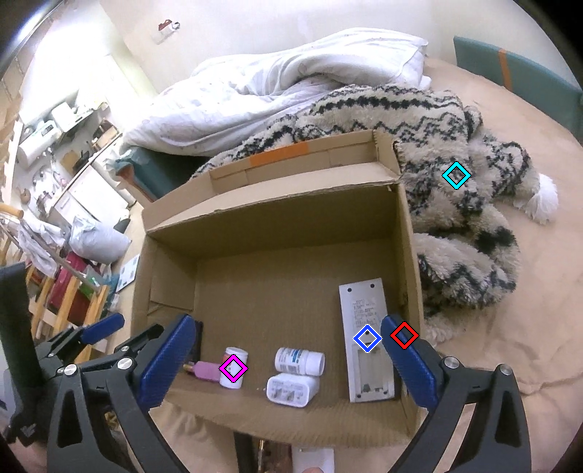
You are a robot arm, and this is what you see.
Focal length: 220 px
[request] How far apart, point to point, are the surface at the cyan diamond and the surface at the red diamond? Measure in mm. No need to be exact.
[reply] 225mm
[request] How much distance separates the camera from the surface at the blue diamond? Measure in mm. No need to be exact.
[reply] 191mm
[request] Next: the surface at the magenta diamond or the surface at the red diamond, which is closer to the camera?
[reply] the surface at the red diamond
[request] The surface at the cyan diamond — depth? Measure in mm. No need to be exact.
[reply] 200mm
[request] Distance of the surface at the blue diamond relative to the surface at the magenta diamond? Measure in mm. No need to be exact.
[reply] 149mm
